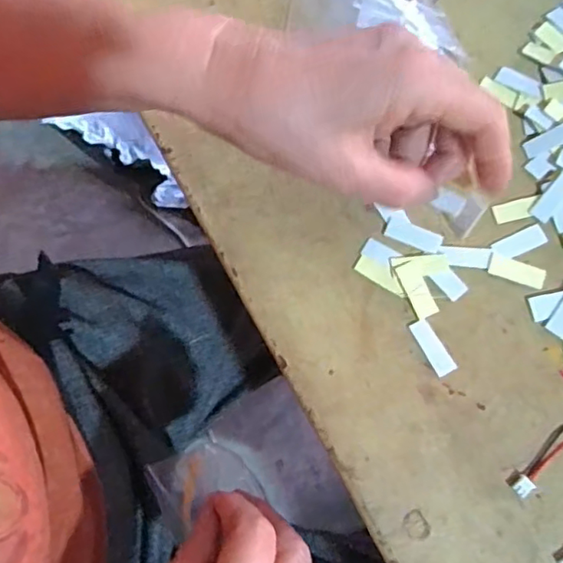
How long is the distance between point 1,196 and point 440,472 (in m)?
1.039

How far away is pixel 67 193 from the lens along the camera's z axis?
108.2cm

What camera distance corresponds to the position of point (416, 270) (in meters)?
0.289

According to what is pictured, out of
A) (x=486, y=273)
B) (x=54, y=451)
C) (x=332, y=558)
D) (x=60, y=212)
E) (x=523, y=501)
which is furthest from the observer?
(x=60, y=212)

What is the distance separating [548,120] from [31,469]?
12.59 inches

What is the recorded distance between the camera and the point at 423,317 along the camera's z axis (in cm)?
28.4

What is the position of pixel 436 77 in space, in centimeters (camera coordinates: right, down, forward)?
(6.2, -8.2, 23.4)

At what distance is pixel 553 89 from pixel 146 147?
2.881 feet

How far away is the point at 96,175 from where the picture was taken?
108.6 cm

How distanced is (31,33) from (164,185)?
82.7cm

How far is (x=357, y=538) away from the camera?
19.98 inches

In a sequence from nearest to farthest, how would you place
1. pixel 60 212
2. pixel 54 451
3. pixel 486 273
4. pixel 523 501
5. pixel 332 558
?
1. pixel 523 501
2. pixel 486 273
3. pixel 54 451
4. pixel 332 558
5. pixel 60 212

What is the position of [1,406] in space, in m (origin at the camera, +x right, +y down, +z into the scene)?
(-0.138, 0.062, 0.287)

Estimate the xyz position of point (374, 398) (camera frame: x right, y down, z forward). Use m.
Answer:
(0.044, 0.055, 0.273)

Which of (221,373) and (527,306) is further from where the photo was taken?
(221,373)

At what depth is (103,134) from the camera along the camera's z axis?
42.86 inches

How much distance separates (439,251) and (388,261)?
0.085 feet

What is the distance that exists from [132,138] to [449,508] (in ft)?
3.197

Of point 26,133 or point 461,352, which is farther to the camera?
point 26,133

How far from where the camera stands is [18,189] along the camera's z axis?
1.084 metres

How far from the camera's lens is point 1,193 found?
1084 mm

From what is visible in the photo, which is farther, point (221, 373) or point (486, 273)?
point (221, 373)

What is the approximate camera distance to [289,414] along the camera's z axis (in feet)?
3.224
